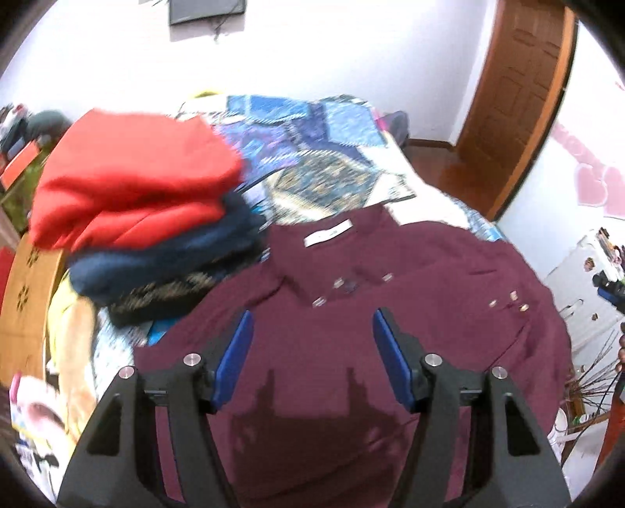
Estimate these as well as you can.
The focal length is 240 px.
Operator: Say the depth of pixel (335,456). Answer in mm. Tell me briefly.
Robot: Estimated at 143 mm.
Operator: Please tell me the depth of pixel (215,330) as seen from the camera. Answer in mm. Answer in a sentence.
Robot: Pixel (215,330) sits about 261 mm away.
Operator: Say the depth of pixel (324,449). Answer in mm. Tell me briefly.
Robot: Approximately 148 mm.
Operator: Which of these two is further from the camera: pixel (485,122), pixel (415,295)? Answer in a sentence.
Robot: Pixel (485,122), it's more distant.
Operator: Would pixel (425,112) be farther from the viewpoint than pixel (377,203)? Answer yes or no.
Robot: yes
